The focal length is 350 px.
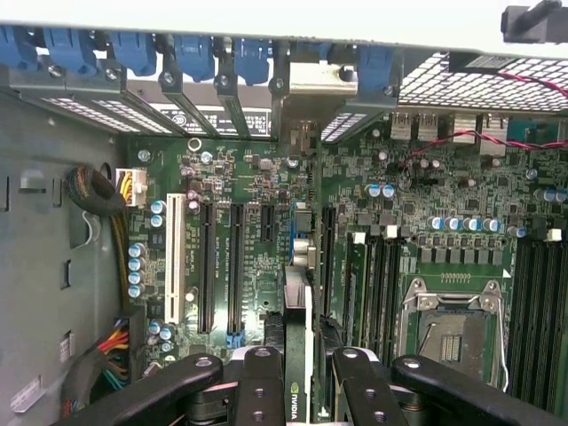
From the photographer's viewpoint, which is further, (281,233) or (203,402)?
(281,233)

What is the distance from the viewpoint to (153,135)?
0.231 m

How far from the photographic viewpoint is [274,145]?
23.9cm

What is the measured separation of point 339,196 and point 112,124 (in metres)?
0.149

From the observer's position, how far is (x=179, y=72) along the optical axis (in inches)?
4.96

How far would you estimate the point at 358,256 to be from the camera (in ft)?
0.783

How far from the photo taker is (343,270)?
0.245m

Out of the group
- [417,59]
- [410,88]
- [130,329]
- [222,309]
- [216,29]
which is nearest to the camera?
[216,29]

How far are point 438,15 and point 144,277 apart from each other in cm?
22.3

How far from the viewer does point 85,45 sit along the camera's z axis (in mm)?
115

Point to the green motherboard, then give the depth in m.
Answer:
(258, 177), 0.240 m

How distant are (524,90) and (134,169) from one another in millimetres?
216

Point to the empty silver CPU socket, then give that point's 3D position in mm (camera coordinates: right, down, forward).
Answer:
[453,333], at (124, 84, 251)

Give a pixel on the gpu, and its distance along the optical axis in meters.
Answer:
[298, 346], 0.128 meters

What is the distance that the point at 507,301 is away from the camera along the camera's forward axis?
9.96 inches

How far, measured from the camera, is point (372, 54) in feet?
0.371

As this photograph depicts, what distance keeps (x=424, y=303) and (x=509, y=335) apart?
0.236 feet

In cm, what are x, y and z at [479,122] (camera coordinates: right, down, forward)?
(12.1, -5.8, 21.4)

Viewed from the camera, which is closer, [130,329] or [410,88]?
[410,88]

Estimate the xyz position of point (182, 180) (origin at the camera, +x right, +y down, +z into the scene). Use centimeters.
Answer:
(-6.8, -2.5, 23.7)
